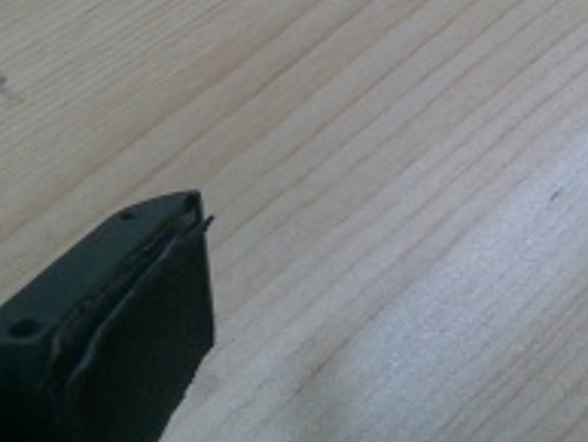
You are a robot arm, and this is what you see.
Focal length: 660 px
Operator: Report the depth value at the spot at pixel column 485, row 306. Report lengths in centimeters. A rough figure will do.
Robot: Approx. 14 cm.
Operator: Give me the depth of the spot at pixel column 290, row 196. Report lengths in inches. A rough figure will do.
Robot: Approx. 6 in.
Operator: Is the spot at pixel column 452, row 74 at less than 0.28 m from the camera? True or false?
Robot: True.
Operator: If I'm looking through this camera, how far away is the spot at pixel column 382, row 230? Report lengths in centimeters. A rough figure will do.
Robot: Approx. 15 cm.
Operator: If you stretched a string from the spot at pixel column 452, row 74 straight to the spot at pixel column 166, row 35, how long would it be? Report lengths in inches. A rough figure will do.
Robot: Approx. 3 in.
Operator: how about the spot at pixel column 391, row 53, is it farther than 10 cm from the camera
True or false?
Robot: True.
